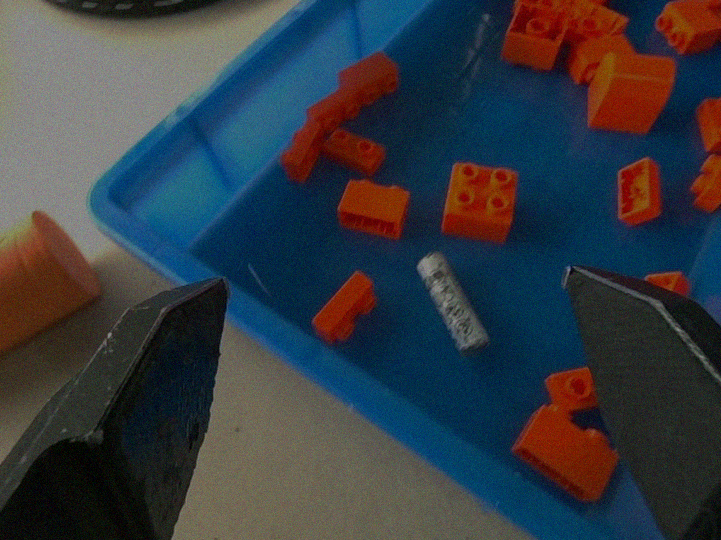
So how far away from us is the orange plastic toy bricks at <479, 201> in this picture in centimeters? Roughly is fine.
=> 22 cm
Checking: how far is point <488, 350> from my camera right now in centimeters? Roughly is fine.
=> 20 cm
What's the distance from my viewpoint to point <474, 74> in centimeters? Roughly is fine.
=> 28 cm
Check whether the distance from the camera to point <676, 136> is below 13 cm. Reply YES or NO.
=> NO
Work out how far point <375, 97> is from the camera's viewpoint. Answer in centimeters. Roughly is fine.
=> 27 cm
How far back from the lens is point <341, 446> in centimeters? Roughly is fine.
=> 19 cm
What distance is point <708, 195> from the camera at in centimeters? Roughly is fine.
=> 22 cm
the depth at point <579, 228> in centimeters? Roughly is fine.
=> 22 cm
